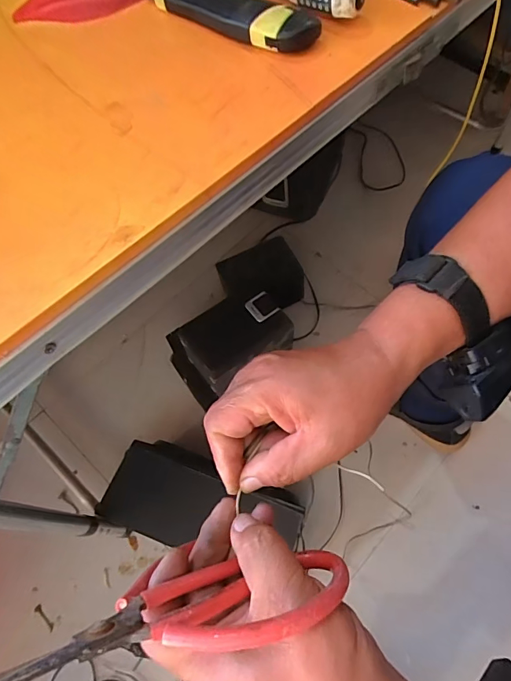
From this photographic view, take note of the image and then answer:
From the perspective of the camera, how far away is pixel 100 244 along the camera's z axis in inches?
10.77

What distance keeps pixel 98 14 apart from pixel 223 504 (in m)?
0.413

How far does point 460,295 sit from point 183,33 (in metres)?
0.314

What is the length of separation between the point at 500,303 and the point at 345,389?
120 millimetres

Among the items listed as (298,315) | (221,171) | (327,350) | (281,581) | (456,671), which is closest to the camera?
(281,581)

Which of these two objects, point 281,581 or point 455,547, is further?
point 455,547

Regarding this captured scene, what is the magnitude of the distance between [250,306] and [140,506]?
325 millimetres

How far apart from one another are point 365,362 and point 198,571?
0.154 meters

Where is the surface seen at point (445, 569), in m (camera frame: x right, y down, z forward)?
(0.311, 0.375, 0.629)

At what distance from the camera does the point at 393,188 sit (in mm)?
902

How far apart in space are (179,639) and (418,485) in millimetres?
601

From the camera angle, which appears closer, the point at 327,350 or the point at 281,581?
the point at 281,581

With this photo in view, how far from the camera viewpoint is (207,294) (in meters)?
0.848

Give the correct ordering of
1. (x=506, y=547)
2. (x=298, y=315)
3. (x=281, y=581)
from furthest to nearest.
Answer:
(x=298, y=315)
(x=506, y=547)
(x=281, y=581)

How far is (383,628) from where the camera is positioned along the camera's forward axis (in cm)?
59.1

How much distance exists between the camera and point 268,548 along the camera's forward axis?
210 mm

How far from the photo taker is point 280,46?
33.8 cm

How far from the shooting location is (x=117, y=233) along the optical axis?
0.278 meters

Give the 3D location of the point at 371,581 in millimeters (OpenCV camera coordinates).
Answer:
(187, 386, 626)

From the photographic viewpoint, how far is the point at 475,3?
39.2 cm

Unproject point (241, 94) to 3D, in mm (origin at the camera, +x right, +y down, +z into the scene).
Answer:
(-8, -182, 328)

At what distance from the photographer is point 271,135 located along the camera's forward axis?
307 millimetres

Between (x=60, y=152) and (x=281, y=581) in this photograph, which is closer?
(x=281, y=581)
